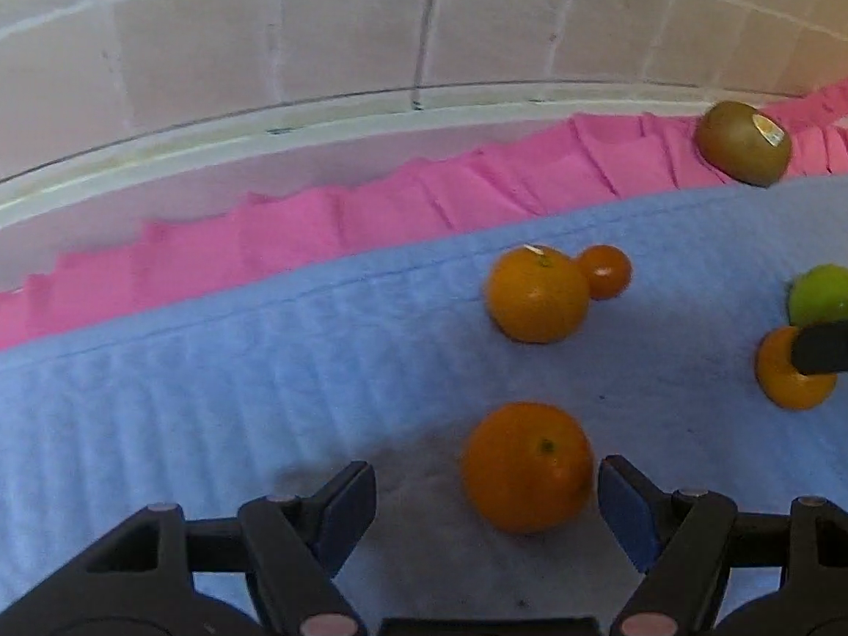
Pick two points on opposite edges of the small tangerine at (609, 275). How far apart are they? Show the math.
Actual size ≈ 2.4 cm
Endpoints: (596, 245), (618, 295)
Size in pixels = √((618 - 596)² + (295 - 245)²) = 55 px
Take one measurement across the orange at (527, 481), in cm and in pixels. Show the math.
Actual size ≈ 4.1 cm
Endpoints: (527, 402), (527, 534)
Size in pixels = 534 - 402 = 132 px
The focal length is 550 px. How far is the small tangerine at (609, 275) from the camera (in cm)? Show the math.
Depth = focal length · actual size / size in pixels = 550 · 2.4 / 55 = 24.0 cm
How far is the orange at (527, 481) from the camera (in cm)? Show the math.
Depth = focal length · actual size / size in pixels = 550 · 4.1 / 132 = 17.1 cm
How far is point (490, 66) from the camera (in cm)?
26.9
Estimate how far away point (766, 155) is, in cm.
31.0
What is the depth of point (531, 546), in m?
0.168
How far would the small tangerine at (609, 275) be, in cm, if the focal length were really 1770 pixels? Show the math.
Depth = focal length · actual size / size in pixels = 1770 · 2.4 / 55 = 77.2 cm
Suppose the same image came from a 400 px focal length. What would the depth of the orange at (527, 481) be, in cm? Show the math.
Depth = focal length · actual size / size in pixels = 400 · 4.1 / 132 = 12.4 cm
